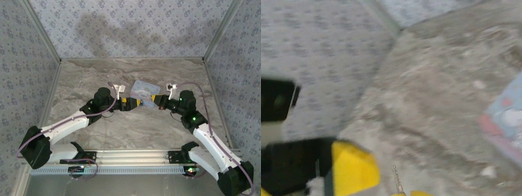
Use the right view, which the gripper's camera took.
<question>Along the viewing direction, how far away is pixel <474, 179>?</question>
<answer>about 0.337 m</answer>
<question>camera to pixel <450, 140> distance pls</question>
<answer>about 0.416 m</answer>
<question>Of the two, pixel <295, 27> and pixel <472, 50>, which one is farther back?</question>
<answer>pixel <295, 27></answer>
<question>Pixel <274, 22> vs pixel <517, 192>, which is nearer the lens?</question>
<answer>pixel <517, 192></answer>
